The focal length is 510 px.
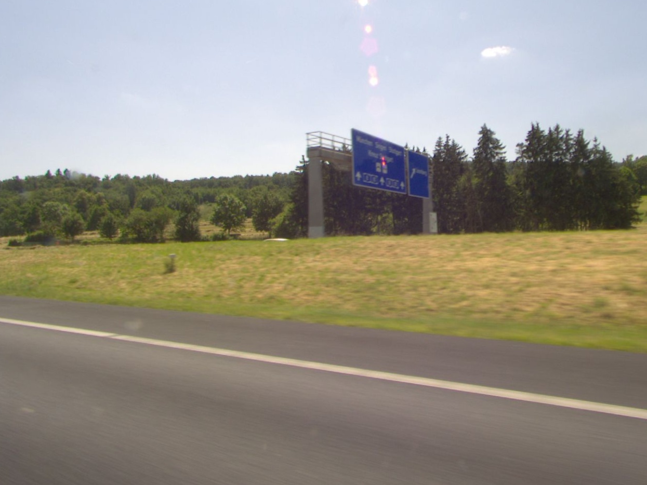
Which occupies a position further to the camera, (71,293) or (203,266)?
(203,266)

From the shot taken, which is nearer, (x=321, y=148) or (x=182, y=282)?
(x=182, y=282)

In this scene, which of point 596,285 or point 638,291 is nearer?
point 638,291

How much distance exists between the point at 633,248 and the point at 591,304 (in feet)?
17.7

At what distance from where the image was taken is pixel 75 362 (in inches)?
292

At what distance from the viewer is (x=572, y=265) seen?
14.2 m

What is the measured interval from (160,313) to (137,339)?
3.84 meters

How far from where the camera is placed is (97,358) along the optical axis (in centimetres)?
772

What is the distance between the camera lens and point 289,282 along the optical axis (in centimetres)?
1783

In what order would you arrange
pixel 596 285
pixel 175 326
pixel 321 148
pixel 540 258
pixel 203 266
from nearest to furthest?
pixel 175 326, pixel 596 285, pixel 540 258, pixel 203 266, pixel 321 148

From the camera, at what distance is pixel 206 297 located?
59.7ft

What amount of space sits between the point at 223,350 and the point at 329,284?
8968 mm

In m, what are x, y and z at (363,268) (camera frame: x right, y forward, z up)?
(1.45, 18.25, -0.91)

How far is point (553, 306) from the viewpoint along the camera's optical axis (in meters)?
11.5

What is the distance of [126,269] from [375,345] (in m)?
19.6

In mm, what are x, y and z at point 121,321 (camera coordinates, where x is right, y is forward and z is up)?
(-4348, 11769, -1651)

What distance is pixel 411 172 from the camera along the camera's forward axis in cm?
4587

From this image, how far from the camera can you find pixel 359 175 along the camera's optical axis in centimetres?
3809

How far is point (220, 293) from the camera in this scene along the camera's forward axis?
18263 millimetres

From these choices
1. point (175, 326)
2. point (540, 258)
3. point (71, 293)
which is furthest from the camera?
point (71, 293)

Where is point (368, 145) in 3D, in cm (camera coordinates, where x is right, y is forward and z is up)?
(358, 3952, 721)

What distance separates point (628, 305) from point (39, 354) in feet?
37.1

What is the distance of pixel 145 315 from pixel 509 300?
8768 mm
